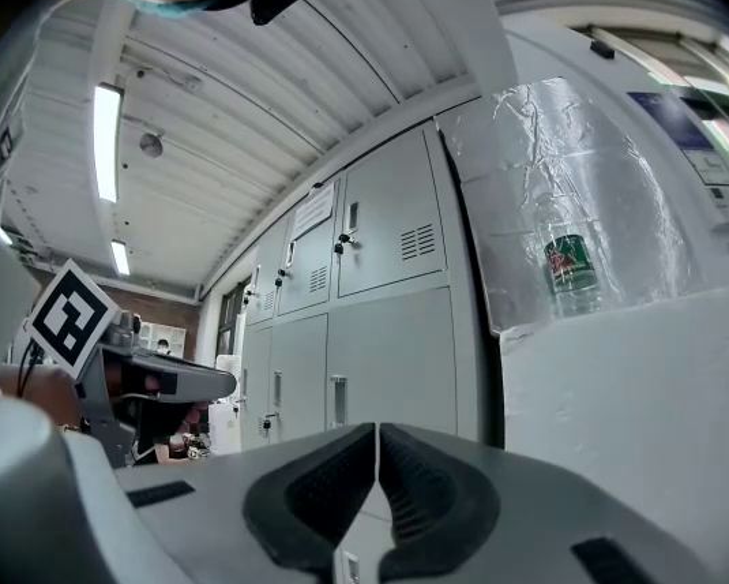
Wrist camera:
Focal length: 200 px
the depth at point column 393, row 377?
approx. 13 in

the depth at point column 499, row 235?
approx. 13 in

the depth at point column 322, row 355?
approx. 18 in

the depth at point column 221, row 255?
approx. 108 in

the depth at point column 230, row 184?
approx. 67 in

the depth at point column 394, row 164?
approx. 20 in

